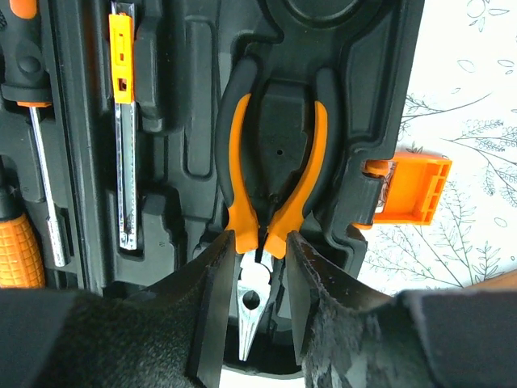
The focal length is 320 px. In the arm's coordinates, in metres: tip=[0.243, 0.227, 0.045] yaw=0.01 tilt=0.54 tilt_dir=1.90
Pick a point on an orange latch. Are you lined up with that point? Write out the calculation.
Orange latch: at (418, 175)
Where the gripper would land: (264, 225)
Gap right in the picture ≈ 0.075 m
Gap up in the picture ≈ 0.023 m
Picture right, in the arm's axes = (cos(yaw), sin(yaw)) = (cos(0.01), sin(0.01)) = (1.000, 0.010)
Picture up, in the arm's axes = (-sin(yaw), cos(yaw)) = (-0.010, 1.000)
Move = gap right × picture right + gap up × picture up = 0.075 × (1.000, 0.010) + 0.023 × (-0.010, 1.000) = (0.075, 0.024) m
Target = tip + move = (0.243, 0.227) + (0.075, 0.024) = (0.318, 0.251) m
Length of the move = √(0.075² + 0.024²) = 0.079 m
Lined up (within 0.02 m)? 0.079 ≥ 0.02, so no
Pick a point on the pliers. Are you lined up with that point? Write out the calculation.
Pliers: at (254, 283)
Where the gripper would land: (264, 225)
Gap right in the picture ≈ -0.005 m
Gap up in the picture ≈ -0.031 m
Picture right, in the arm's axes = (cos(yaw), sin(yaw)) = (cos(0.01), sin(0.01)) = (1.000, 0.010)
Picture up, in the arm's axes = (-sin(yaw), cos(yaw)) = (-0.010, 1.000)
Move = gap right × picture right + gap up × picture up = -0.005 × (1.000, 0.010) + (-0.031) × (-0.010, 1.000) = (-0.005, -0.031) m
Target = tip + move = (0.243, 0.227) + (-0.005, -0.031) = (0.238, 0.196) m
Length of the move = √((-0.005)² + (-0.031)²) = 0.031 m
Lined up (within 0.02 m)? 0.031 ≥ 0.02, so no
